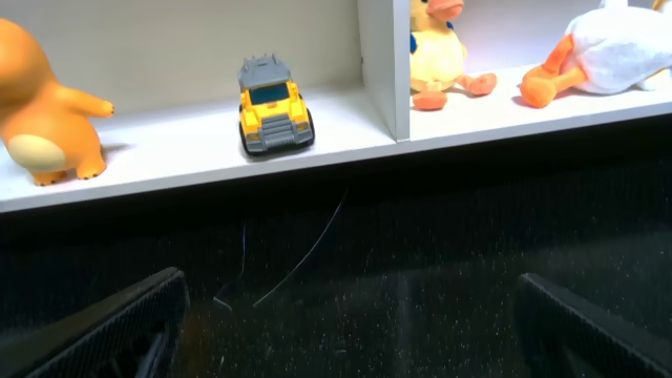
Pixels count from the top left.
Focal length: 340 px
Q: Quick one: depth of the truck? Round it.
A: Roughly 0.29 metres.
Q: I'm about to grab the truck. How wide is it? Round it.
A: Roughly 0.05 metres.
